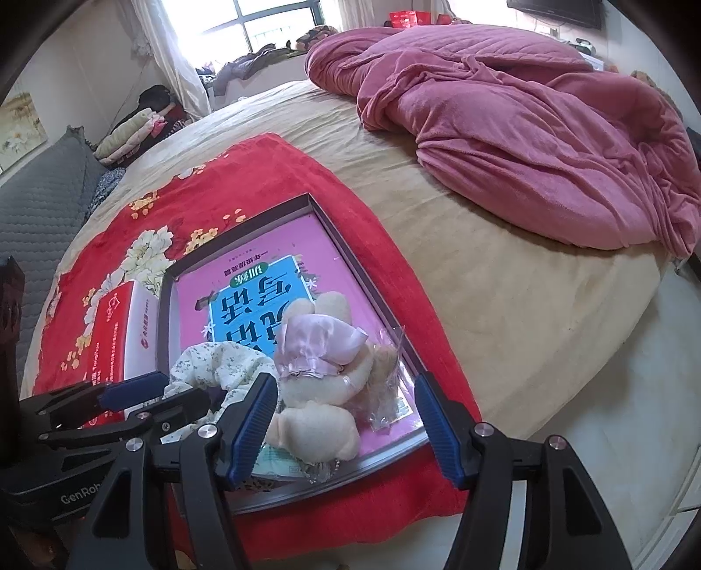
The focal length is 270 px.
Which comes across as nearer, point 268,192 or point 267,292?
point 267,292

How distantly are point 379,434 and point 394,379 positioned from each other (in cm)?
4.4

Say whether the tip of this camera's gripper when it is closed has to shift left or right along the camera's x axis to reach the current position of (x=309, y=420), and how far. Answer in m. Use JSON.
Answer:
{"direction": "left", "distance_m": 0.022}

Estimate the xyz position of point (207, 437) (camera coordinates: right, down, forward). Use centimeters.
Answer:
(-4.5, 4.2, 7.1)

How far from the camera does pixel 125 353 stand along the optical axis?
180 millimetres

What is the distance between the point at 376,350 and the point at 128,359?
218mm

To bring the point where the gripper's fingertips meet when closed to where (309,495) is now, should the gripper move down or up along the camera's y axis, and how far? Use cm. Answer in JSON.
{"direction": "down", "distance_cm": 8.6}

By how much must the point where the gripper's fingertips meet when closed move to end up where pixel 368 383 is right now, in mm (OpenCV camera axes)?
(12, 12, 36)

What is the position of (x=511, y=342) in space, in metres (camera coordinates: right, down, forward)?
(0.145, 0.031, 0.206)

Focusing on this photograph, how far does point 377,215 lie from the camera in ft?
1.033

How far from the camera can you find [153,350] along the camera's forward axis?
223mm

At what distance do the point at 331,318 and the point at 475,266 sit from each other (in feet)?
0.581

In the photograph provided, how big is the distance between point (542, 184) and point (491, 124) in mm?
94

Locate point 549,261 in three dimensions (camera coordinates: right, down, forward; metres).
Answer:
(0.228, -0.051, 0.240)

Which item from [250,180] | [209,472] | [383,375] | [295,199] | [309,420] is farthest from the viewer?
[250,180]

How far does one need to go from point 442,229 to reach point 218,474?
30.1cm

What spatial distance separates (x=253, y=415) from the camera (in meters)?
0.089

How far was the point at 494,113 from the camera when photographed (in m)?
0.228

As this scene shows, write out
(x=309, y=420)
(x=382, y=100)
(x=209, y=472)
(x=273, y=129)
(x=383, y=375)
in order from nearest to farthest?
(x=209, y=472) → (x=309, y=420) → (x=383, y=375) → (x=382, y=100) → (x=273, y=129)

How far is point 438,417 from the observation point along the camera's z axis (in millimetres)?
89

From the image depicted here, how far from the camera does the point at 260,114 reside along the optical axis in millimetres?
812

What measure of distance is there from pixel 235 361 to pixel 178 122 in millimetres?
2083

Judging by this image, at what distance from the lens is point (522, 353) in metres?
0.199

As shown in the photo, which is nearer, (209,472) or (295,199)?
(209,472)

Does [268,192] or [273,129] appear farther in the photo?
[273,129]

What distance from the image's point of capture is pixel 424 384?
10.7 centimetres

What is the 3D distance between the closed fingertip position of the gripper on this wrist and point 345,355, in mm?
22
